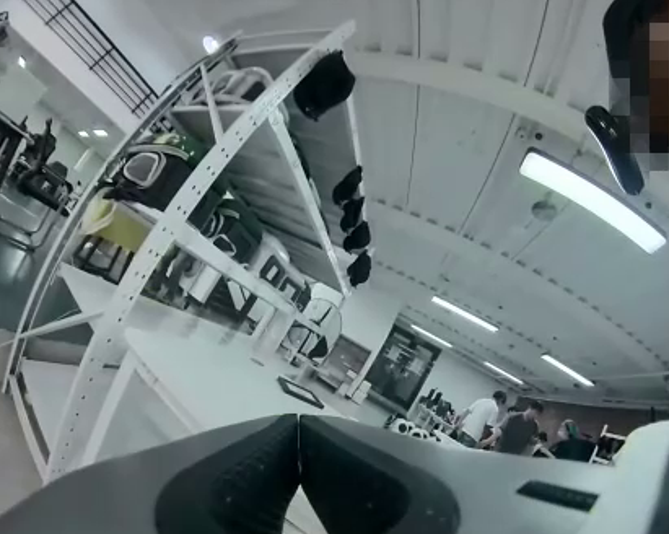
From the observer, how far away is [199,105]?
2.510 ft

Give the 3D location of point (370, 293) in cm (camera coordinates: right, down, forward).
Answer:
(84.3, 62.0, 575.0)

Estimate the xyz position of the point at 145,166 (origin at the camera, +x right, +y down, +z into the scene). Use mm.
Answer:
(-543, -316, 584)

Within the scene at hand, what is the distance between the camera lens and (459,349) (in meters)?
5.393

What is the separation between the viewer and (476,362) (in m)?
5.438

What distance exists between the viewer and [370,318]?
5472 mm

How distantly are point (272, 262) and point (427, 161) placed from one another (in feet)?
6.319

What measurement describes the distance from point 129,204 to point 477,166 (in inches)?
98.28

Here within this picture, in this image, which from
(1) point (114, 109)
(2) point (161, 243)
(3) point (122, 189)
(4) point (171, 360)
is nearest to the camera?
(4) point (171, 360)

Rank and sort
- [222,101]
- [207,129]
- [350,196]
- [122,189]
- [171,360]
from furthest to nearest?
[350,196] > [207,129] > [222,101] > [122,189] > [171,360]

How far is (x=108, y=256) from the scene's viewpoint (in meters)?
2.048

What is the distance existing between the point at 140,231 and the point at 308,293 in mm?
1641

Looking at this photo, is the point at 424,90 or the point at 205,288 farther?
the point at 205,288

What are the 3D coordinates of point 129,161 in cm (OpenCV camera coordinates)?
(-62.3, -35.3, 59.2)

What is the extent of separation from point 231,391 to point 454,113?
2.281m

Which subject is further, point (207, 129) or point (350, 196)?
point (350, 196)

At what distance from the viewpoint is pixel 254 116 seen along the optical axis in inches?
23.20

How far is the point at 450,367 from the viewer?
5.446 metres

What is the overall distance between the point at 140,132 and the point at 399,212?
2.983m

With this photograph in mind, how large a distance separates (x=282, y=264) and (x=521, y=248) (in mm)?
2691

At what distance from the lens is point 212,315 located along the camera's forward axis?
4.055 meters

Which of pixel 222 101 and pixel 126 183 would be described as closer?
pixel 126 183

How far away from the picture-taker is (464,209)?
261.7 centimetres
